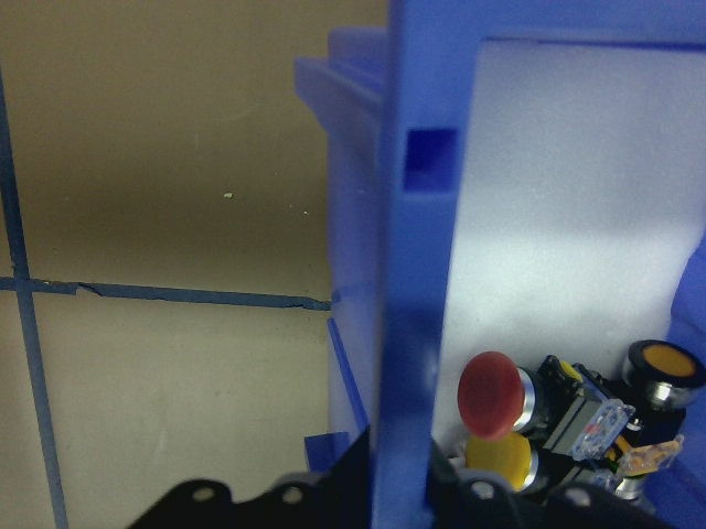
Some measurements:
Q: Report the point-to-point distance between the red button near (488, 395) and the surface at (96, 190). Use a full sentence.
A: From the red button near (488, 395) to the surface at (96, 190) it is 269 millimetres.
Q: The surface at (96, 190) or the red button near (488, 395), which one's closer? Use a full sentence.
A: Measured from the camera, the closer of the red button near (488, 395) and the surface at (96, 190) is the red button near (488, 395).
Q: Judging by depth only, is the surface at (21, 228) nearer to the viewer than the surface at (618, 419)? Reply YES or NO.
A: NO
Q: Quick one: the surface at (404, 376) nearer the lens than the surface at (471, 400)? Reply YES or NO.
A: YES
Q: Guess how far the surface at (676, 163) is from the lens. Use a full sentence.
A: The depth of the surface at (676, 163) is 265 millimetres.
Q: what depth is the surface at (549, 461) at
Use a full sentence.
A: The camera sees the surface at (549, 461) at a depth of 263 millimetres.
